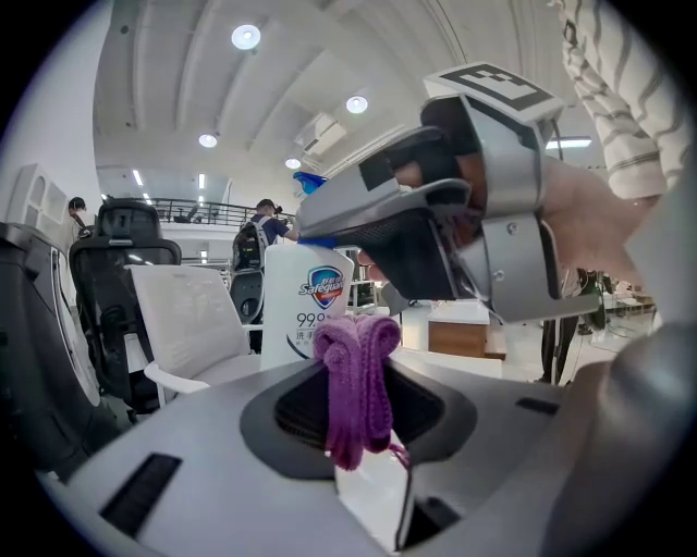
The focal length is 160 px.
[request] Give me the depth of the surface at (200, 222). Tell me briefly.
[reply] Relative to the camera, the surface at (200, 222) sits at a depth of 3.93m.
[request] Is the separation between the surface at (318, 196) and the camera under 0.3m?
[reply] Yes.
[request] Quick one: depth of the surface at (317, 131)? Tell me briefly.
[reply] Relative to the camera, the surface at (317, 131) sits at a depth of 3.63m.
[request] please estimate depth for the surface at (308, 150)
Tell me briefly.
[reply] The camera is separated from the surface at (308, 150) by 4.13m.
[request] Is it more than 2m from the camera to the surface at (230, 145)?
[reply] Yes.
[request] Let me know the depth of the surface at (317, 163). Tell me briefly.
[reply] The z-distance from the camera to the surface at (317, 163) is 5.17m.
[request] i need the depth for the surface at (325, 170)
Tell me briefly.
[reply] The surface at (325, 170) has a depth from the camera of 5.18m.
